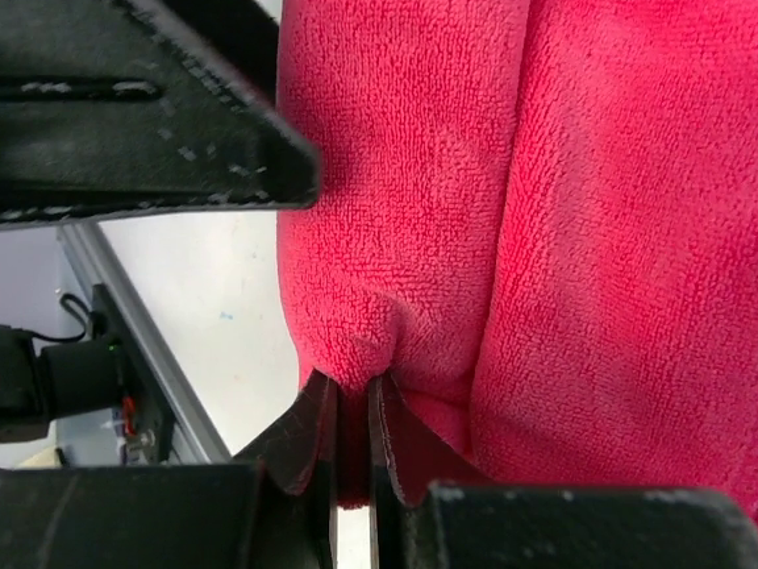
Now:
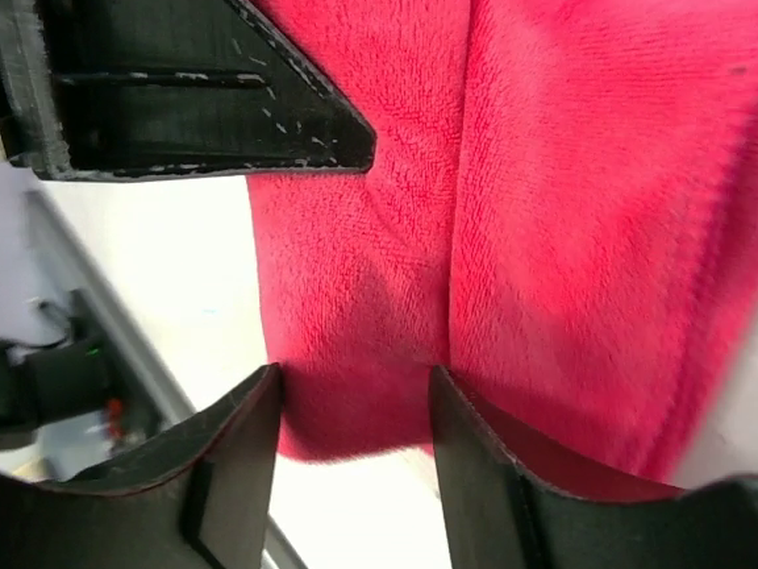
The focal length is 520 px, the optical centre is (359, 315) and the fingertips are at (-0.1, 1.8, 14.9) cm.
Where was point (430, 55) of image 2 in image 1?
[483, 37]
